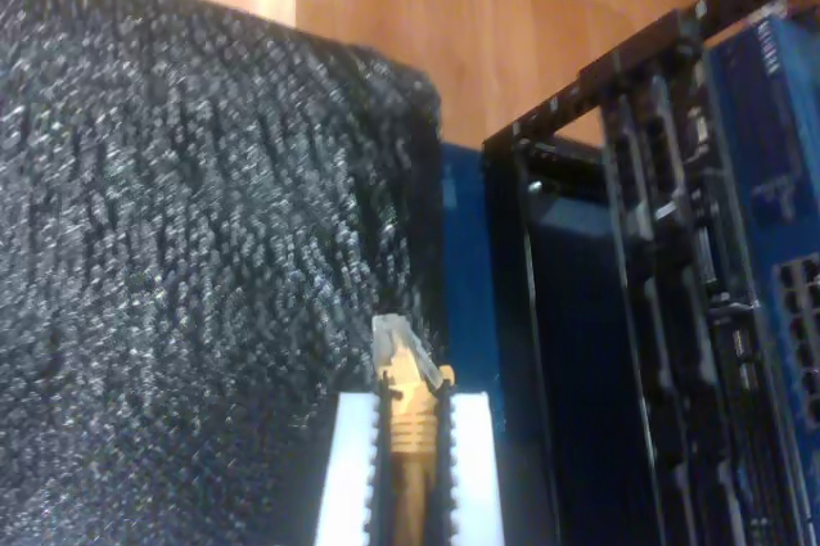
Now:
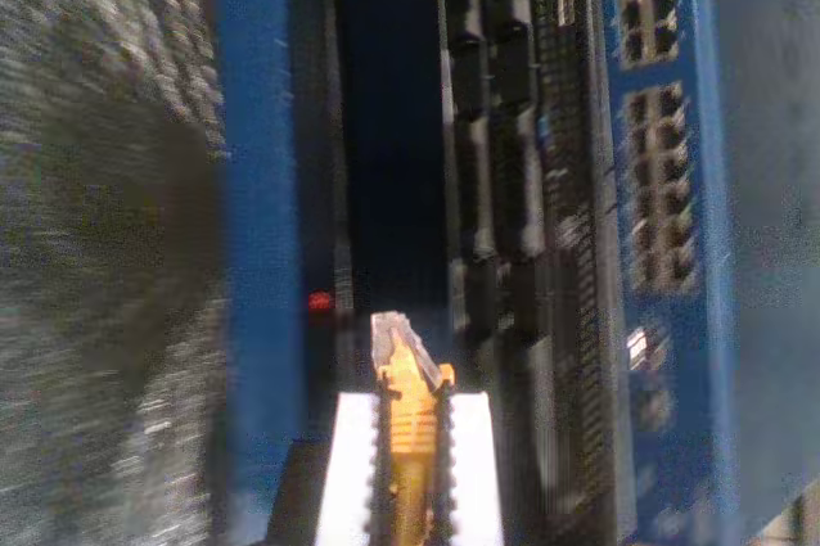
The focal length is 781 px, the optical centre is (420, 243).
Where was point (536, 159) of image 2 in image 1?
[739, 507]
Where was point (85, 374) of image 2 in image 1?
out of view
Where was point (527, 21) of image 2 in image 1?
[716, 380]
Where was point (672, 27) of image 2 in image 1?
out of view
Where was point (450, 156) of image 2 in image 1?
[658, 496]
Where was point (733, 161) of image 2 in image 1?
out of view
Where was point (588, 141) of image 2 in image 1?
[785, 493]
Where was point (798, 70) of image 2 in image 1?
out of view
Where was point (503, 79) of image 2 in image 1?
[700, 429]
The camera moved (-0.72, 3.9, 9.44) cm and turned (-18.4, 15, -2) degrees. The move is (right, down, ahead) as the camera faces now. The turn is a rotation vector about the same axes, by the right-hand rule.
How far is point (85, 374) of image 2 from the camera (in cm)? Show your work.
In image 1: out of view, so can't triangulate
Depth ~ 35.8 cm
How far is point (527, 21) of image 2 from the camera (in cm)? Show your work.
In image 1: (716, 380)
Lens distortion: small
Without the rotation = (716, 380) rotated by (18.4, -15, 2) degrees = (496, 131)
Shift in y = 131 - 21 = 110 px
Pixels from centre = 131 - 243 = -112 px
Depth = (focal length * move down - pixels from centre * move ahead) / shift = (781 * 3.9 - (-112) * 9.44) / 110 = (3045.9 - (-1057.28)) / 110 = 4103.18 / 110 = 37.3 cm
